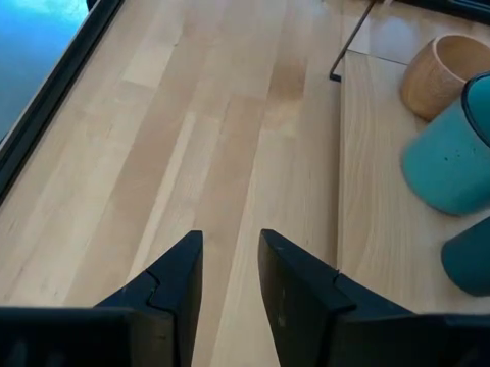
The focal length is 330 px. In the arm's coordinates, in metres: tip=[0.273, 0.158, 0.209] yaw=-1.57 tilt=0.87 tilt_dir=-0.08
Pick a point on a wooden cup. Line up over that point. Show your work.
Wooden cup: pixel (456, 56)
Going straight down, the gripper lands at: (191, 326)
Offset right in the picture ≈ 0.306 m
Offset up in the picture ≈ 0.292 m
Picture right, in the arm's axes = (cos(yaw), sin(yaw)) = (cos(-1.57), sin(-1.57)) = (0.001, -1.000)
Picture up, in the arm's axes = (-sin(yaw), cos(yaw)) = (1.000, 0.001)
Move = offset right × picture right + offset up × picture up = 0.306 × (0.001, -1.000) + 0.292 × (1.000, 0.001) = (0.292, -0.306) m
Target = tip + move = (0.273, 0.158) + (0.292, -0.306) = (0.565, -0.148) m
Distance to move = √(0.292² + (-0.306)²) = 0.423 m
Lined up before moving (within 0.02 m)? 0.423 ≥ 0.02, so no
